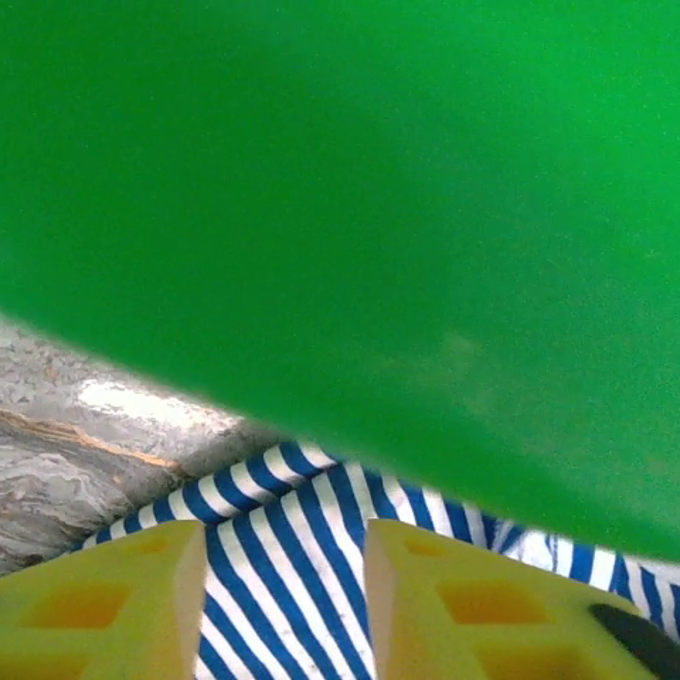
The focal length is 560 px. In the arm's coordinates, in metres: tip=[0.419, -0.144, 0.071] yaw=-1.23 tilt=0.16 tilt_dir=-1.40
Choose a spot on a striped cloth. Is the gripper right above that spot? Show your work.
Striped cloth: at (298, 489)
Going straight down, the gripper lands at: (251, 391)
Error right in the image ≈ 0.011 m
Error up in the image ≈ -0.031 m
Image right, in the arm's axes = (cos(yaw), sin(yaw)) = (cos(-1.23), sin(-1.23)) = (0.334, -0.942)
Image up, in the arm's axes = (-sin(yaw), cos(yaw)) = (0.942, 0.334)
Move = error right × image right + error up × image up = 0.011 × (0.334, -0.942) + (-0.031) × (0.942, 0.334) = (-0.026, -0.021) m
Goal = tip + move = (0.419, -0.144) + (-0.026, -0.021) = (0.393, -0.165) m
Distance to move = √((-0.026)² + (-0.021)²) = 0.033 m
Lined up (within 0.02 m)? 0.033 ≥ 0.02, so no
